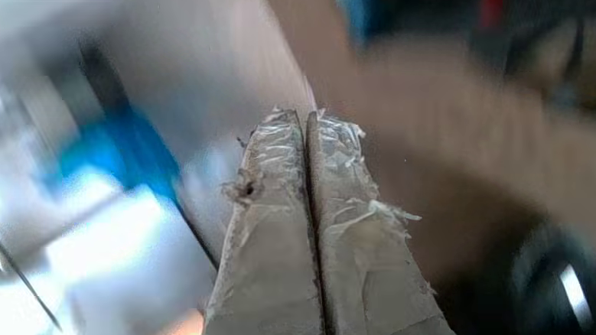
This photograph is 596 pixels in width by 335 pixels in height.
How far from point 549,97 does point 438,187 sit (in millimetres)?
234

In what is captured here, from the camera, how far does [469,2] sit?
312 millimetres

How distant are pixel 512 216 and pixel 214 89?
2.462 ft

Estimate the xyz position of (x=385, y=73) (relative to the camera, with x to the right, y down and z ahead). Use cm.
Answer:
(11.3, -12.1, 64.7)

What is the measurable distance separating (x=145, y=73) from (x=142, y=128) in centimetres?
44.9

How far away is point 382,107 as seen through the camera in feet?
2.26

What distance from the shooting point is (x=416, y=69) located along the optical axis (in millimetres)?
598

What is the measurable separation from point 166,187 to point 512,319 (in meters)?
1.70

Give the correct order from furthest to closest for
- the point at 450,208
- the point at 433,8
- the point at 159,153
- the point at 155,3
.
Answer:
the point at 159,153
the point at 155,3
the point at 450,208
the point at 433,8

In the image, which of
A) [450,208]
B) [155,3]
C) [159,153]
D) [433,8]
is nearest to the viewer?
[433,8]

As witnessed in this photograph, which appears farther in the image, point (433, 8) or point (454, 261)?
point (454, 261)

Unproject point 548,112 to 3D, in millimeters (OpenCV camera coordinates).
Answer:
(240, -53, 491)

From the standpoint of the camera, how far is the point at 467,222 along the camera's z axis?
2.241 ft

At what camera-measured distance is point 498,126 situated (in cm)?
54.9

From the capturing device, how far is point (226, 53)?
1.00m

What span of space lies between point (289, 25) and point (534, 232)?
0.45 meters

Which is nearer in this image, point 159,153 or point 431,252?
point 431,252

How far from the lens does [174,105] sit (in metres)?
1.50

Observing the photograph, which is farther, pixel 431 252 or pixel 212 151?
pixel 212 151

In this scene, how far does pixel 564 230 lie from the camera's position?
0.56m

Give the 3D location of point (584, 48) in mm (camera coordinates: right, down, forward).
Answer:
(240, -100, 429)

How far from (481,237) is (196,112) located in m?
0.90

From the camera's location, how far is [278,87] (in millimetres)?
896
